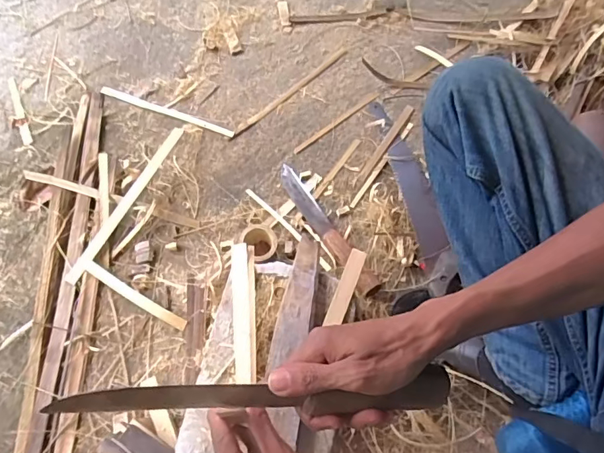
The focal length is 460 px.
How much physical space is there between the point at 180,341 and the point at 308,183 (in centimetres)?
36.0

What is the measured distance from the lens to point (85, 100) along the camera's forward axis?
987 mm

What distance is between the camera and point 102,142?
938mm

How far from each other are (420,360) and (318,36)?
88.9cm

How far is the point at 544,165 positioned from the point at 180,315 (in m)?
0.57

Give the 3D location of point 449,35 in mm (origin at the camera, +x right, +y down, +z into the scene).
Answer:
(328, -425, 1015)

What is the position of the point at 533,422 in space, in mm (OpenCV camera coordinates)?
(255, 215, 502)

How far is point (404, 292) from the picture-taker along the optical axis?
727 millimetres

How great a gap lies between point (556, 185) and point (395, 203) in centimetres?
36.8

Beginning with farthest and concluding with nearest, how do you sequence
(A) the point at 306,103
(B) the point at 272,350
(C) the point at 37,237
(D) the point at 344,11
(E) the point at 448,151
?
(D) the point at 344,11 → (A) the point at 306,103 → (C) the point at 37,237 → (B) the point at 272,350 → (E) the point at 448,151

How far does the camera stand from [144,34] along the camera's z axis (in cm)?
108.6

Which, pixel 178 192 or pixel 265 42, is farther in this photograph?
pixel 265 42

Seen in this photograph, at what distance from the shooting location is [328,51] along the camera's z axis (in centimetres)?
102.7

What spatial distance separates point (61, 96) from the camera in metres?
0.99

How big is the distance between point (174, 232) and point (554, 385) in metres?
0.64

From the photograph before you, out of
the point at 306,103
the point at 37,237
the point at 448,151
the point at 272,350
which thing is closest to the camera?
the point at 448,151

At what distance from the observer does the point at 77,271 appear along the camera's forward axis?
0.78 metres

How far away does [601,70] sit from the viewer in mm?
860

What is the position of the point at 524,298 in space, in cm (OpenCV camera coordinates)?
(17.0, 5.5, 34.8)

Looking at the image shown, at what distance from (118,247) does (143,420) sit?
310 millimetres

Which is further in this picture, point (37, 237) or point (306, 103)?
point (306, 103)

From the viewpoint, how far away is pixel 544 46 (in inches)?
35.60

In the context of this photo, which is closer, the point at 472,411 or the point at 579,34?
the point at 472,411
